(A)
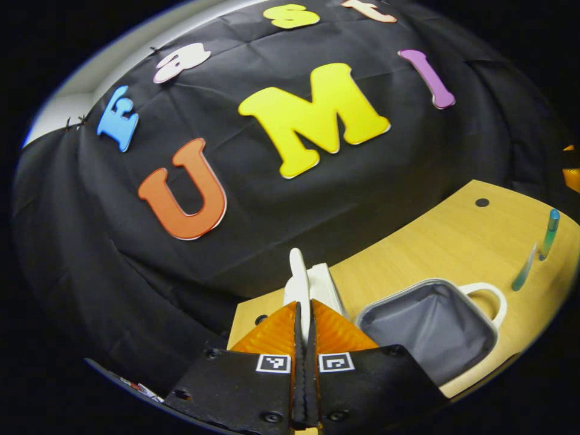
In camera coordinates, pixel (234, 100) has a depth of 42 centimeters.
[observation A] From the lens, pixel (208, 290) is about 64 centimeters away.
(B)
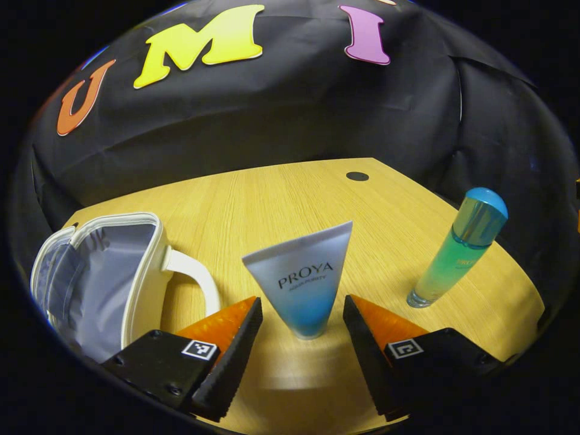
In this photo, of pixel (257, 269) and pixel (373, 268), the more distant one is pixel (373, 268).
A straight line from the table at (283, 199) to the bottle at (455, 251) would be 28 centimeters long.
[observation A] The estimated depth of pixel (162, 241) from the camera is 57 centimeters.
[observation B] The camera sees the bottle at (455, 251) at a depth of 9 centimeters.
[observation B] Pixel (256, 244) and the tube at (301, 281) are 16 centimeters apart.
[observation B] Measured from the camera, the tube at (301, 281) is 9 centimeters away.
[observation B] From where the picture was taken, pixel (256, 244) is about 24 centimeters away.
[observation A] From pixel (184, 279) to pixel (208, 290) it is 11 centimeters.
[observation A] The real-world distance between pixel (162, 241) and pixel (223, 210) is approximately 29 centimeters.
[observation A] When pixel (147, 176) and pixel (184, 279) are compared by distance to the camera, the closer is pixel (147, 176).
